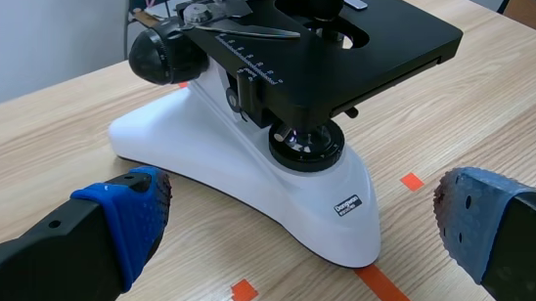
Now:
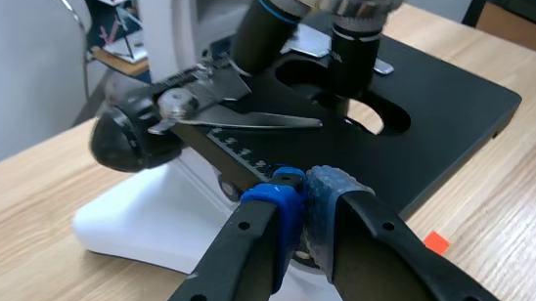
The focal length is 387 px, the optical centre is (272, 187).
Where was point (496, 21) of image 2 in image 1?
[521, 8]
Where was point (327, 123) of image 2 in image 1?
[304, 36]
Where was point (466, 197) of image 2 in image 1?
[446, 150]
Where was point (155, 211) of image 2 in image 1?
[175, 124]
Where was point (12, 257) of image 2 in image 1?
[57, 157]
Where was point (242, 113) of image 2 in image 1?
[243, 25]
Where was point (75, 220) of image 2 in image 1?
[110, 127]
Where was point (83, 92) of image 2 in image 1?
[122, 51]
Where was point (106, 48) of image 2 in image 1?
[147, 10]
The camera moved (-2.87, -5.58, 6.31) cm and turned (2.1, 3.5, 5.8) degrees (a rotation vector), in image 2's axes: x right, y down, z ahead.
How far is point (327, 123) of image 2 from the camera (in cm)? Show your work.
Match in image 1: (304, 36)
Lens distortion: small
With the camera's turn undone = (304, 36) rotated by (-2.1, -3.5, -5.8) degrees = (266, 51)
Disparity in y = 51 - 123 = -72 px
Pixels from centre = 51 - 187 = -136 px
Depth = (focal length · move down - pixels from centre · move ahead) / disparity = (387 · (-5.58) - (-136) · 6.31) / (-72) = (-2159.46 - (-858.16)) / (-72) = -1301.3 / (-72) = 18.1 cm
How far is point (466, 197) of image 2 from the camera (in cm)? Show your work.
Match in image 1: (446, 150)
Lens distortion: small
With the camera's turn undone = (446, 150) rotated by (-2.1, -3.5, -5.8) degrees = (414, 149)
Disparity in x = 414 - 466 = -52 px
Pixels from centre = 414 - 272 = 142 px
Depth = (focal length · move right - pixels from centre · move ahead) / disparity = (387 · (-2.87) - 142 · 6.31) / (-52) = (-1110.69 - 896.02) / (-52) = -2006.71 / (-52) = 38.6 cm
